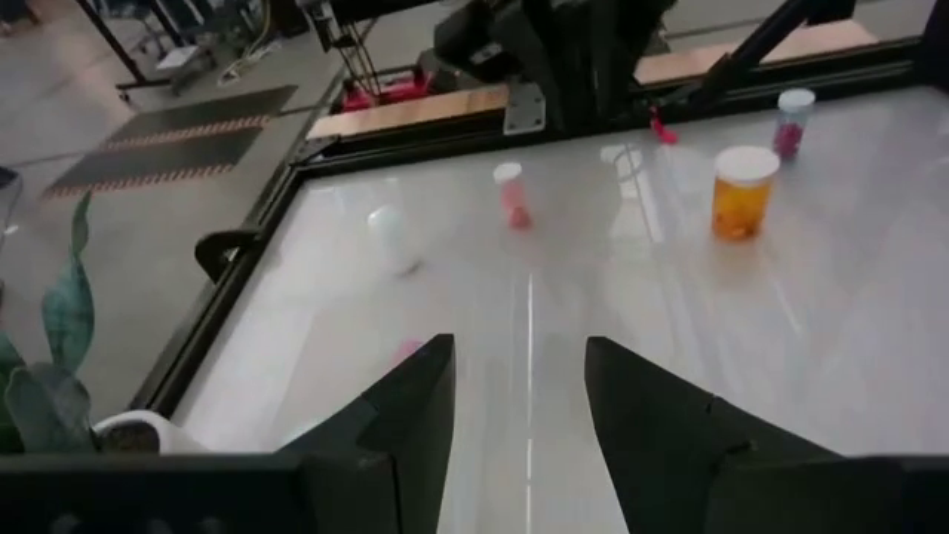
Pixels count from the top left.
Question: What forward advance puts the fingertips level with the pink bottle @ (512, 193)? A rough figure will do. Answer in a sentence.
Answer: Measured along the approach axis, the fingertips are short of the pink bottle @ (512, 193) by 35 cm.

